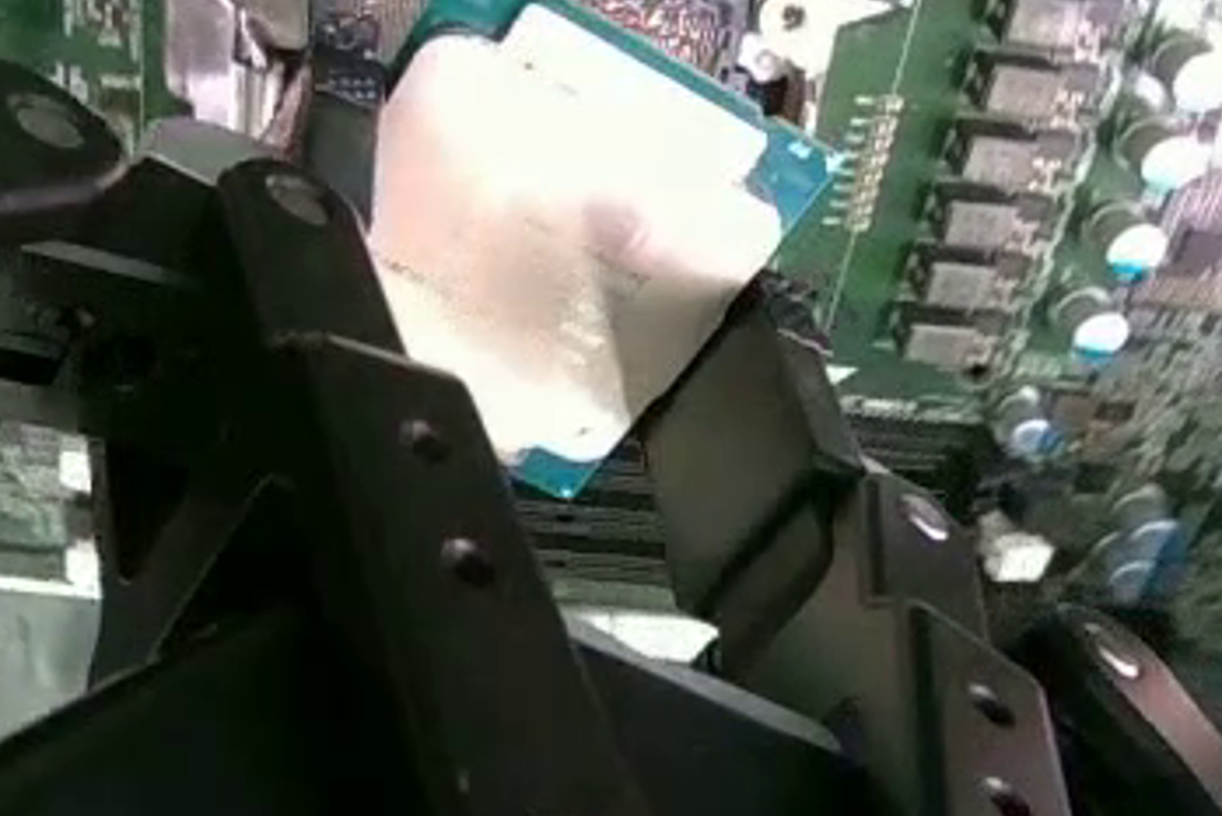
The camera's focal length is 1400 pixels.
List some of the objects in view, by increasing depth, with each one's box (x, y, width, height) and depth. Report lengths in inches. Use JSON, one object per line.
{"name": "cylindrical capacitor", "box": [1117, 116, 94, 80], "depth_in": 7.5}
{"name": "cylindrical capacitor", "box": [1085, 203, 84, 77], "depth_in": 7.8}
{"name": "cylindrical capacitor", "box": [1047, 287, 84, 74], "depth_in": 8.1}
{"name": "cylindrical capacitor", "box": [991, 385, 70, 77], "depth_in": 8.5}

